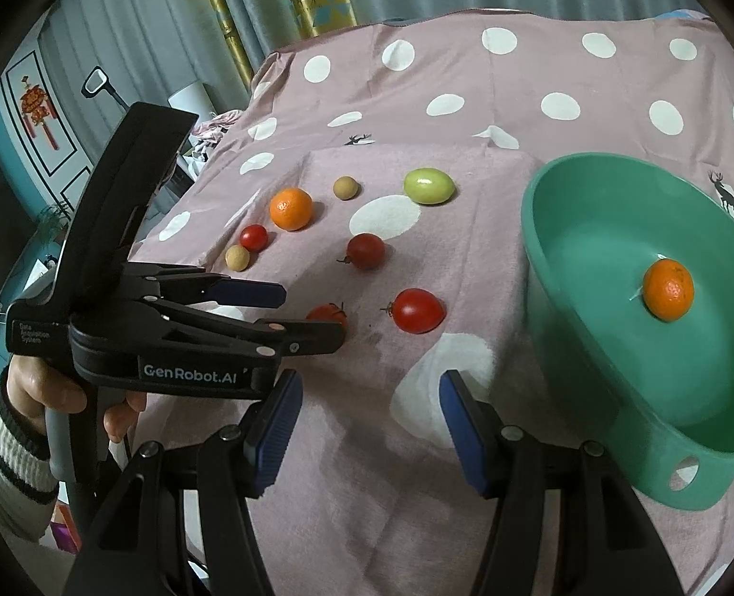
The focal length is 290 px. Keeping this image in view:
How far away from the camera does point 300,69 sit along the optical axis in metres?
0.512

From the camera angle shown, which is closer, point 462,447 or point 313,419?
point 462,447

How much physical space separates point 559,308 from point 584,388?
36mm

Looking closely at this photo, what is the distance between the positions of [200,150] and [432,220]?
0.737m

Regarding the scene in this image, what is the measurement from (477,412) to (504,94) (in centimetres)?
51.3

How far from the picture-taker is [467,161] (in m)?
0.262

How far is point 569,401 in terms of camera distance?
10.7 centimetres

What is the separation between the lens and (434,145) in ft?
0.921

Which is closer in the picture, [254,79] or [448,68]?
[448,68]

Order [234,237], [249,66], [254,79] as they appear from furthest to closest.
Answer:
[249,66], [254,79], [234,237]

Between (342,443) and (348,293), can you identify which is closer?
(342,443)

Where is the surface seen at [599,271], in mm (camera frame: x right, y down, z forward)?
(169, -20, 164)

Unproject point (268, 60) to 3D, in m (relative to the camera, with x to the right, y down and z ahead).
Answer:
(-0.241, -0.574, 0.503)

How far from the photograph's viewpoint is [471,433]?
0.250ft

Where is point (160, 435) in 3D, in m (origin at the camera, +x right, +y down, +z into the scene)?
(-0.163, 0.107, 0.168)

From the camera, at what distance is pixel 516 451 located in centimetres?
6.3

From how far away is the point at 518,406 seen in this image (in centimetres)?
12.0

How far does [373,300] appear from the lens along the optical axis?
21.2cm

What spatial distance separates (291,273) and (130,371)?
19.2 cm

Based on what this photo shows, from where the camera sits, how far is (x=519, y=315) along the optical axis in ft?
0.463

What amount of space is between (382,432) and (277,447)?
0.057m

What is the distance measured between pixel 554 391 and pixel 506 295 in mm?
58

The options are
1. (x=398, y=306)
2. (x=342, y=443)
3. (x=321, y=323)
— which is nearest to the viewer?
(x=342, y=443)
